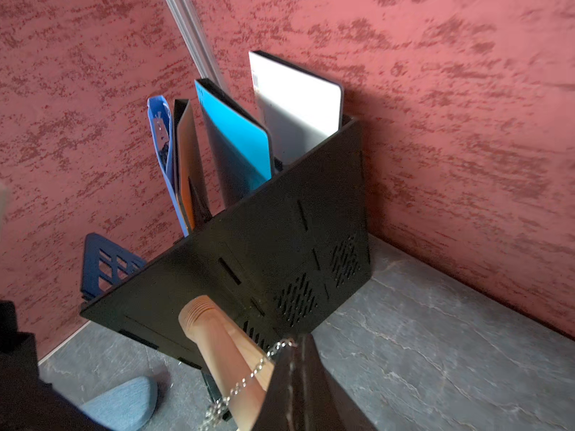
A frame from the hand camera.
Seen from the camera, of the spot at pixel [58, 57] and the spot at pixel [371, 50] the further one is the spot at pixel [58, 57].
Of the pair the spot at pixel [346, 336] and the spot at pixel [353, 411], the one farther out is the spot at pixel [346, 336].
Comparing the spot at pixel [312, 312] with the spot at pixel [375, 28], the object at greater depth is the spot at pixel [312, 312].
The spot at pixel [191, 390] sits 377 mm from the camera.
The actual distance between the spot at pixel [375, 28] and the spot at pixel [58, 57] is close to 492 mm.
